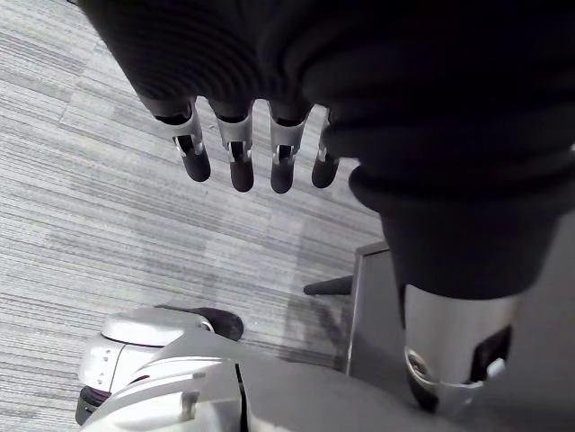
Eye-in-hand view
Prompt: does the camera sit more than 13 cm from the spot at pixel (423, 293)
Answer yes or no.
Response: No

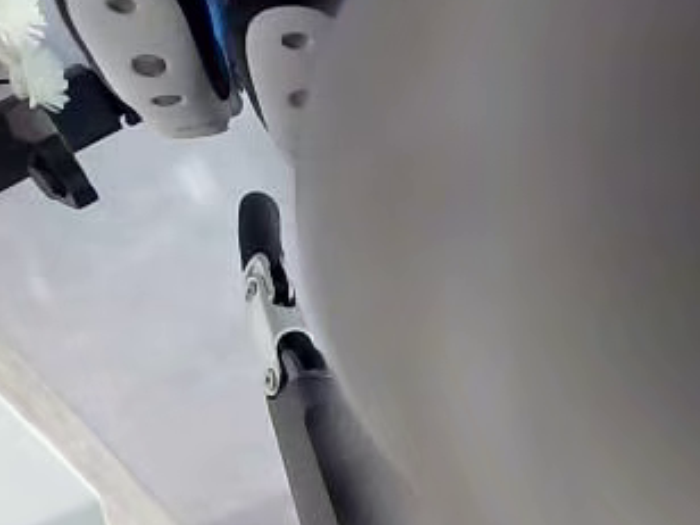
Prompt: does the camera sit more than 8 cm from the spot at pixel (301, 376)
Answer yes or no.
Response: Yes

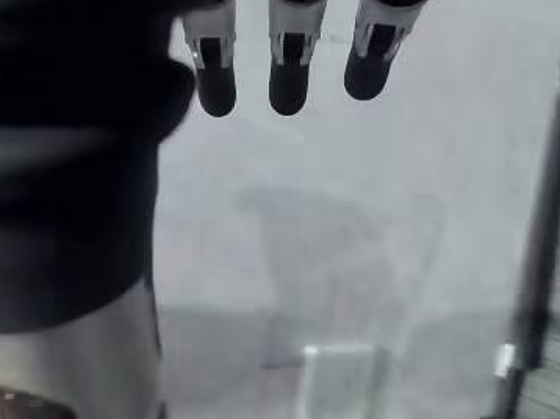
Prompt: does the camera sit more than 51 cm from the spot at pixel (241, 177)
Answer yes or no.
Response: No

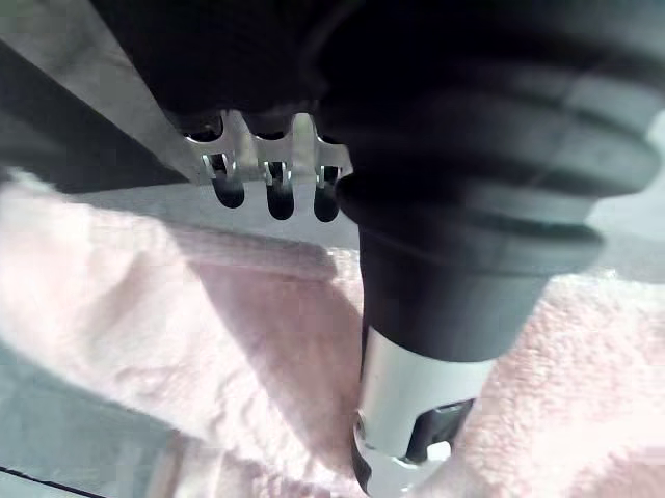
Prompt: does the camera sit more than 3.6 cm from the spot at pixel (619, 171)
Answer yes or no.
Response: Yes

